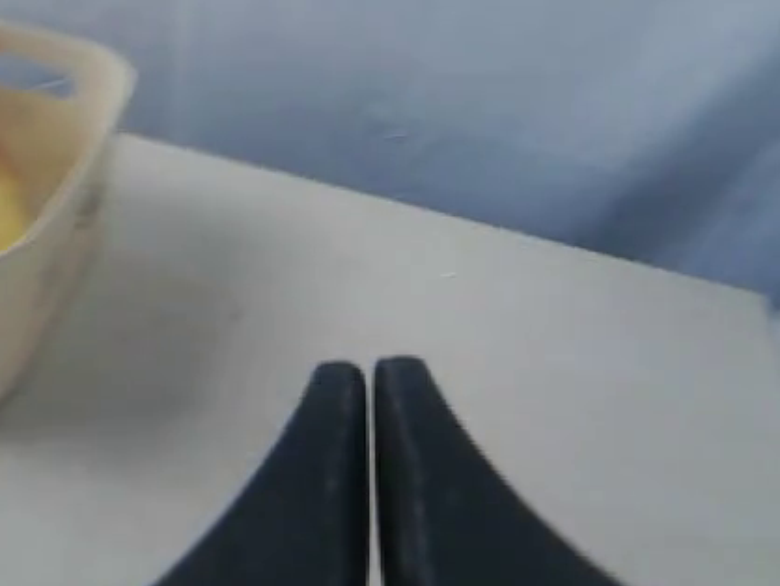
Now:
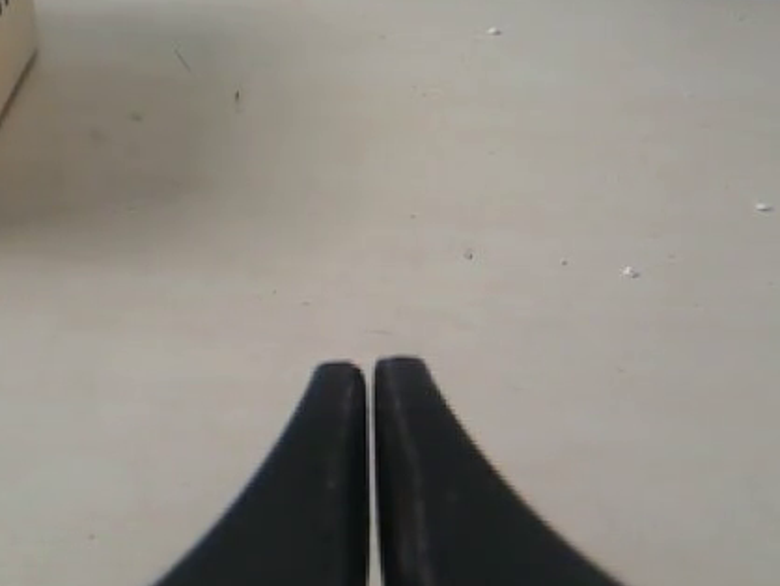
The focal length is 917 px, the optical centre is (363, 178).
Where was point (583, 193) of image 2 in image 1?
hidden
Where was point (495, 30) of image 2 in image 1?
[454, 275]
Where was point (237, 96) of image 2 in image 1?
[240, 309]
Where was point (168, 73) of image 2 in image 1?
[193, 276]
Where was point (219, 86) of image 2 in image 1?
[228, 297]
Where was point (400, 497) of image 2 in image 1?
on the gripper
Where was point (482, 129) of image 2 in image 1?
hidden
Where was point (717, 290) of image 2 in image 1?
hidden
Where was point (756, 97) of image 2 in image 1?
[634, 389]
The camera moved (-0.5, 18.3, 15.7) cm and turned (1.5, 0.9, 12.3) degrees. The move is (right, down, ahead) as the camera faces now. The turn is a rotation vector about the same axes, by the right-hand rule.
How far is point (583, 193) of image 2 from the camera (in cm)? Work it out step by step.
In image 1: hidden, so can't triangulate
Depth by eye ≈ 46.7 cm
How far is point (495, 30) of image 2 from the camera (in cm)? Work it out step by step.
In image 1: (454, 275)
Lens distortion: small
Without the rotation = (454, 275) rotated by (-1.5, -0.9, -12.3) degrees = (461, 279)
Disparity in y = 279 - 30 = 249 px
Pixels from centre = 279 - 178 = 101 px
Depth = (focal length * move down - pixels from centre * move ahead) / disparity = (917 * 18.3 - 101 * 15.7) / 249 = (16781.1 - 1585.7) / 249 = 15195.4 / 249 = 61.0 cm
